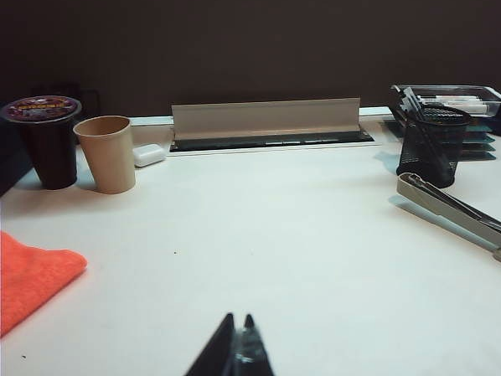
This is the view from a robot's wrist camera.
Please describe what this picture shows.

The picture shows a white tabletop with a brown paper cup, a dark lidded container, an orange-red cloth, a black mesh holder with pens and a few other items around its edges, with the dark tip of a gripper at the bottom.

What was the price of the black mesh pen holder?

The photo cannot tell.

Advance the TCP 9.4 cm along its approach direction: would it remain short of the orange cloth at column 29, row 276? (Y/N)

Y

Is the tool tip left of the orange cloth at column 29, row 276? (Y/N)

N

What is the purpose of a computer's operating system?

It manages the computer's hardware and allows other programs to run.

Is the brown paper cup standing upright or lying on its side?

Standing upright.

